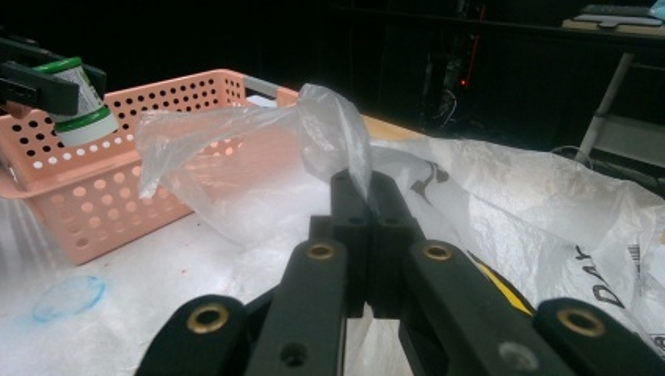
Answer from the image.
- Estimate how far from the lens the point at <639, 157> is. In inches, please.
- approximately 51.1 in
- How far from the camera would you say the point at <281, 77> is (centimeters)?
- approximately 156.9 cm
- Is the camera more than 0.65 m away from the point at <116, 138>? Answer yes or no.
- no
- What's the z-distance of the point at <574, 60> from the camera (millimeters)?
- approximately 1350 mm
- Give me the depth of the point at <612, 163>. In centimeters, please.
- approximately 137.4 cm
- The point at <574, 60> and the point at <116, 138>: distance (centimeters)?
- approximately 160.6 cm
